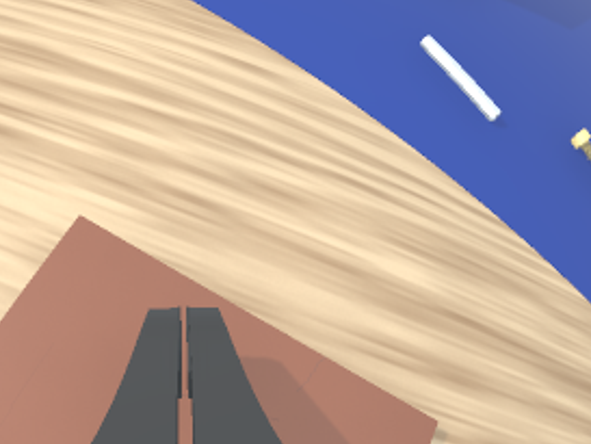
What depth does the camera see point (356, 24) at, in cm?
20.9
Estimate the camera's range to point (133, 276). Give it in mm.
126
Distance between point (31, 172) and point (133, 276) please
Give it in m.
0.045
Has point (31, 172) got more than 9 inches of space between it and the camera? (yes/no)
No.
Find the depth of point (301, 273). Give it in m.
0.147
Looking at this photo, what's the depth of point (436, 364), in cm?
14.7
